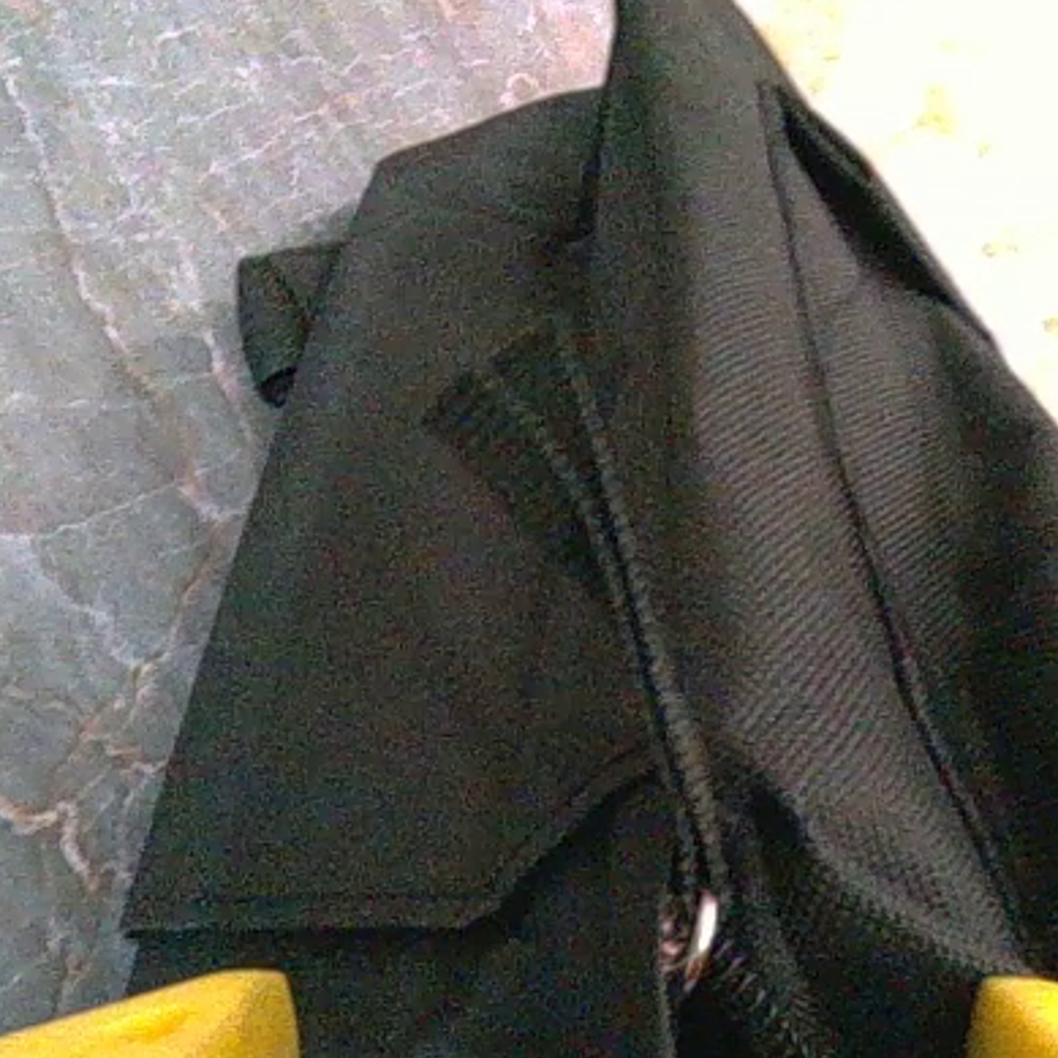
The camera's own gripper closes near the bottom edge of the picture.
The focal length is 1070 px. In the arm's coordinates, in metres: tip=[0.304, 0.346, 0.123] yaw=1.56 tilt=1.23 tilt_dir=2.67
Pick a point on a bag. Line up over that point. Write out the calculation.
Bag: pixel (697, 689)
Going straight down, the gripper lands at: (638, 1024)
Error right in the picture: about -0.005 m (measured parallel to the ground, though from here the point appears right of the landing spot)
Error up in the picture: about 0.028 m
Picture right, in the arm's axes = (cos(yaw), sin(yaw)) = (cos(1.56), sin(1.56)) = (0.011, 1.000)
Picture up, in the arm's axes = (-sin(yaw), cos(yaw)) = (-1.000, 0.011)
Move = error right * picture right + error up * picture up = -0.005 * (0.011, 1.000) + 0.028 * (-1.000, 0.011) = (-0.028, -0.005) m
New position = tip + move = (0.304, 0.346) + (-0.028, -0.005) = (0.276, 0.341) m
Distance to move = sqrt((-0.028)^2 + (-0.005)^2) = 0.028 m
Already lined up (within 0.02 m)? 0.028 >= 0.02, so no
